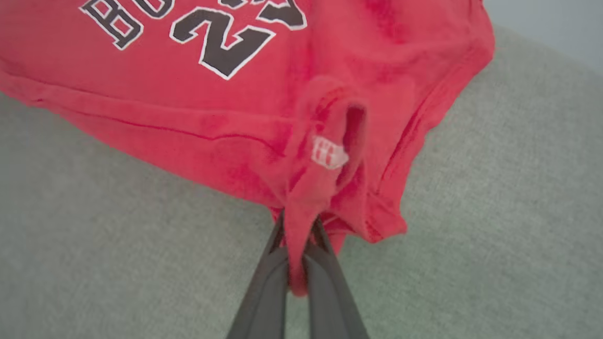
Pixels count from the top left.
Question: distance camera the garment at <220, 84>
Use inches. Use a full sentence.
Answer: In camera coordinates, the garment at <220, 84> has a depth of 6.2in.

Question: distance camera point <226, 23>
Use inches. Use a full sentence.
Answer: In camera coordinates, point <226, 23> has a depth of 6.8in.

Question: distance camera point <409, 201>
Use inches. Use a full sentence.
Answer: In camera coordinates, point <409, 201> has a depth of 6.2in.

Question: distance camera point <249, 185>
Use inches. Use a full sentence.
Answer: In camera coordinates, point <249, 185> has a depth of 5.2in.

Question: distance camera point <481, 299>
Use inches. Use a full sentence.
Answer: In camera coordinates, point <481, 299> has a depth of 5.7in.

Question: distance camera point <152, 256>
Use inches. Use a full sentence.
Answer: In camera coordinates, point <152, 256> has a depth of 5.8in.

Question: Depth estimate for point <435, 107>, please. Use inches. Use a full sentence.
Answer: Point <435, 107> lies at roughly 6.2in from the camera.

